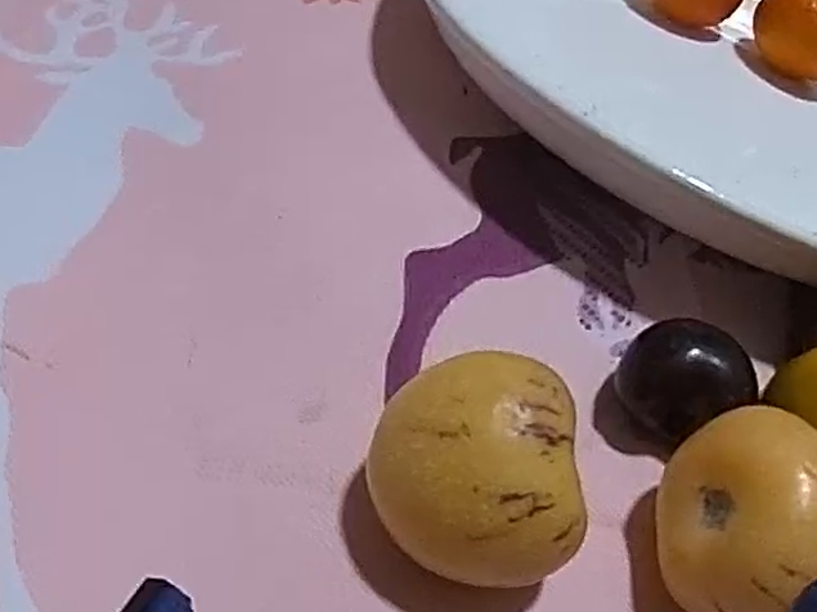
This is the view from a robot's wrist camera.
Question: How far back from the lens is the large speckled yellow fruit in metres?
Answer: Roughly 0.124 meters.

Question: I'm about to grab the large speckled yellow fruit. How wide is it in metres?
Answer: Roughly 0.036 meters.

